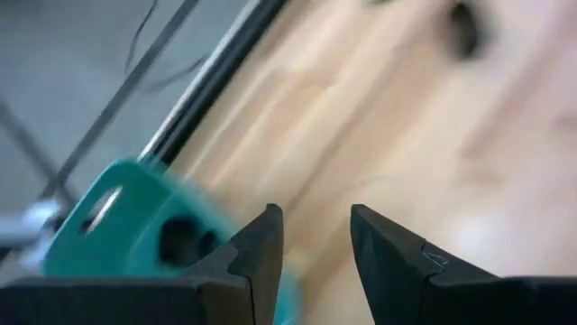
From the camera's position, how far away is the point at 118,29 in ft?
5.185

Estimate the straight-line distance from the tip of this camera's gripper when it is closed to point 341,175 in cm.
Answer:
16.3

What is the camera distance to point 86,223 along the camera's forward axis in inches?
10.12

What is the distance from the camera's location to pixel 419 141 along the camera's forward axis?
0.834 feet

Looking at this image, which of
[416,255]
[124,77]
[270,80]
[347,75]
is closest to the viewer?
[416,255]

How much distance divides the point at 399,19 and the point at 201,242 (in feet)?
0.945

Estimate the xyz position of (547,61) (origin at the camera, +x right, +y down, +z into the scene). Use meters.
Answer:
(0.211, -0.085, 0.238)

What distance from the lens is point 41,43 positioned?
173.4 cm

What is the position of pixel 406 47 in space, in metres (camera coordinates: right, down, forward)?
(0.108, -0.110, 0.272)

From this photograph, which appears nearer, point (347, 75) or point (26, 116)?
point (347, 75)

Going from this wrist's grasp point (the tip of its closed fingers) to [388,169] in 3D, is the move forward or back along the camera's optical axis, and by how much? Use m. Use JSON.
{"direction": "forward", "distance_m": 0.148}

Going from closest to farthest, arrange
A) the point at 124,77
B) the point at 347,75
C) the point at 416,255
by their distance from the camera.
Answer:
the point at 416,255
the point at 347,75
the point at 124,77

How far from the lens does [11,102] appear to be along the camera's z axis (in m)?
1.715

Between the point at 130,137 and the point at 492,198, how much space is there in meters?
1.531

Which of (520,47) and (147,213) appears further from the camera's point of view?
(147,213)

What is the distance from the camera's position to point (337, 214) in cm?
26.2

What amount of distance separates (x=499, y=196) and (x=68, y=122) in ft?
6.308

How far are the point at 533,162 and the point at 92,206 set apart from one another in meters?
0.366

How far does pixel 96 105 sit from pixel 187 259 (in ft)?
5.260

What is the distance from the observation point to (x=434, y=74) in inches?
10.27

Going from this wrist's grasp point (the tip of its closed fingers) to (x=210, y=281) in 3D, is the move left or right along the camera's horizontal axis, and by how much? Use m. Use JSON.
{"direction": "left", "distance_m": 0.021}

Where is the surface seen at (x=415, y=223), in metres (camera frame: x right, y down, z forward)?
(0.104, 0.049, 0.244)

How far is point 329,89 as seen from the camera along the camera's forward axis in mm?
285

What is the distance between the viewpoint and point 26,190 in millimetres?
1558

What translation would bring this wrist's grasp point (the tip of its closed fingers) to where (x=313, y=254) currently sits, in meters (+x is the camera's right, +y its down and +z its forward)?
(0.010, 0.061, 0.152)

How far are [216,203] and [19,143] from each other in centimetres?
199.0

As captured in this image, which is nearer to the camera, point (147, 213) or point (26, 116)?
point (147, 213)
